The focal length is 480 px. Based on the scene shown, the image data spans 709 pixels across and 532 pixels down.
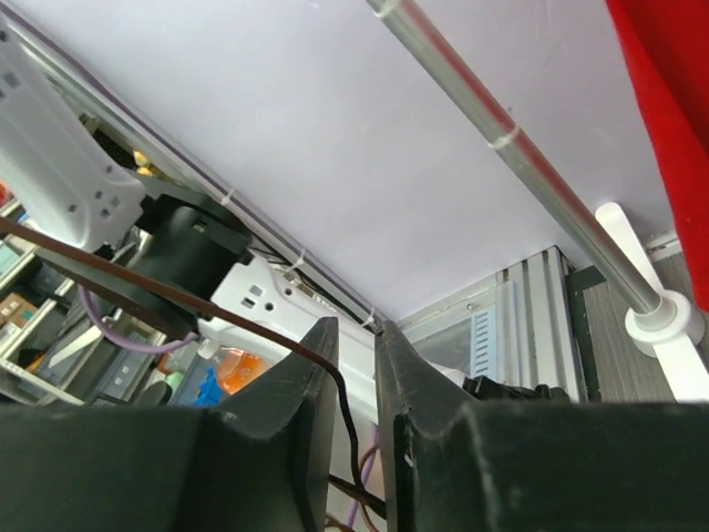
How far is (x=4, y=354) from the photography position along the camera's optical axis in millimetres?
2976

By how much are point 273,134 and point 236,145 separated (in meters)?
0.056

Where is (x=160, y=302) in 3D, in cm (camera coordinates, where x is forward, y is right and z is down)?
(32.2, -13.0, 2.4)

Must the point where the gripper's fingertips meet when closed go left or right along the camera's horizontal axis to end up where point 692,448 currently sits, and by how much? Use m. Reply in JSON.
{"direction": "right", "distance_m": 0.023}

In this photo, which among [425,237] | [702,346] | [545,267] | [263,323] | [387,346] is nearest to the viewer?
[387,346]

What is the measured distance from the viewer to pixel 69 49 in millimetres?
569

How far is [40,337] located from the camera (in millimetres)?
3197

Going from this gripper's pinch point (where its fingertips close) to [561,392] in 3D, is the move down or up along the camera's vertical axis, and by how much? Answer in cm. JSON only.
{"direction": "down", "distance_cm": 10.6}

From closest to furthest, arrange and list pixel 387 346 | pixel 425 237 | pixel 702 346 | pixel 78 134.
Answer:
pixel 387 346
pixel 78 134
pixel 702 346
pixel 425 237

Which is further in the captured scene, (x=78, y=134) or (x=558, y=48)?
(x=558, y=48)

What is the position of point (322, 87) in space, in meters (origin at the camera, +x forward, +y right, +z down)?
(0.537, -0.035, -0.200)

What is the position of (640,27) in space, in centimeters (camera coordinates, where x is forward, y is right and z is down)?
(19.4, 11.8, -9.8)

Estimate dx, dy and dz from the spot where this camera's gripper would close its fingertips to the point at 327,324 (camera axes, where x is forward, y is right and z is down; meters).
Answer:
(-0.010, -0.008, -0.003)

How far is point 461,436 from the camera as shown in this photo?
0.132ft

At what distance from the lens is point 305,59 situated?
1.707ft

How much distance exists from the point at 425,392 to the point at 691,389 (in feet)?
1.245

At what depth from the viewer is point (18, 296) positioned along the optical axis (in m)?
3.196

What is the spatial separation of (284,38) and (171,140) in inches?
8.50

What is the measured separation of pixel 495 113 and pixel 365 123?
26.1cm

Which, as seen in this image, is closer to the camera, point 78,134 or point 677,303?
point 78,134

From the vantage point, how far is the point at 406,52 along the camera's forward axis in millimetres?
494

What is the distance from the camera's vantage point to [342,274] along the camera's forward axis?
0.732 metres

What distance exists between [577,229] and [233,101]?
1.359ft

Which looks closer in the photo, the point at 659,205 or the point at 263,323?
the point at 263,323

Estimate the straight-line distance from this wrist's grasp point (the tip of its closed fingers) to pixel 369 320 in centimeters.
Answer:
60.0

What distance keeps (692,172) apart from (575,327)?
326mm

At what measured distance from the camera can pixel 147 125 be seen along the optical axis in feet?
2.027
